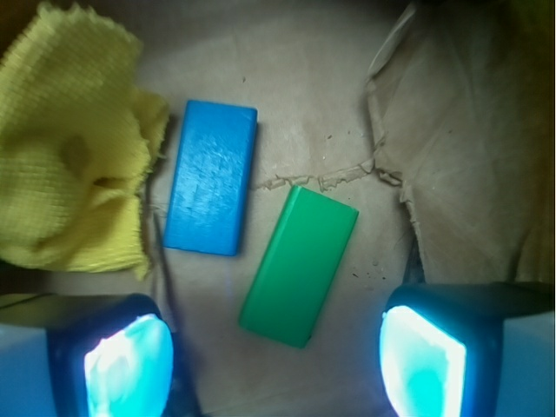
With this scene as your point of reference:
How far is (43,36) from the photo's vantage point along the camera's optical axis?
0.064 meters

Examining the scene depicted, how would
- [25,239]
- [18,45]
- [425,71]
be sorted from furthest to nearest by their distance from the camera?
[425,71] → [25,239] → [18,45]

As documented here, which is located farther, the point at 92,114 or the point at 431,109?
the point at 431,109

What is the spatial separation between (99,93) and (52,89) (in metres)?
0.014

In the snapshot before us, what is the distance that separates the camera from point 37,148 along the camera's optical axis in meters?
0.079

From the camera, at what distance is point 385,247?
124mm

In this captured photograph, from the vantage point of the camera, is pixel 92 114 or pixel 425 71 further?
pixel 425 71

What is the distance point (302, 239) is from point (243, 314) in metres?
0.037

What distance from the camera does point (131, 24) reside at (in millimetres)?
122

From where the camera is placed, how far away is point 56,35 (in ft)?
0.216

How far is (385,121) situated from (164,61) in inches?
3.95

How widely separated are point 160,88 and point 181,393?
0.443 feet

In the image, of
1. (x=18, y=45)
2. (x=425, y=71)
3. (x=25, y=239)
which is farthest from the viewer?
(x=425, y=71)

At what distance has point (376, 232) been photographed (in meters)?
0.124

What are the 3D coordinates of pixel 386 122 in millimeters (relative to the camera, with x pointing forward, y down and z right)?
(116, -37, 50)

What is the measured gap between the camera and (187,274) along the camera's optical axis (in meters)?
0.123

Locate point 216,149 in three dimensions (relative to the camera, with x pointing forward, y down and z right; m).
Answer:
(0.111, -0.024, -0.019)

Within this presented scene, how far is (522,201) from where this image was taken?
0.113 metres

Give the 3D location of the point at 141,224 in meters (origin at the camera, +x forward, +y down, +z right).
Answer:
(0.116, 0.005, -0.051)

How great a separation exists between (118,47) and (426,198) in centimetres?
12.6

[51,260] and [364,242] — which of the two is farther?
[364,242]

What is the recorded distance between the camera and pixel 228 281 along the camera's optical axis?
0.123 metres

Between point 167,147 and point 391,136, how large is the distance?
0.096 m
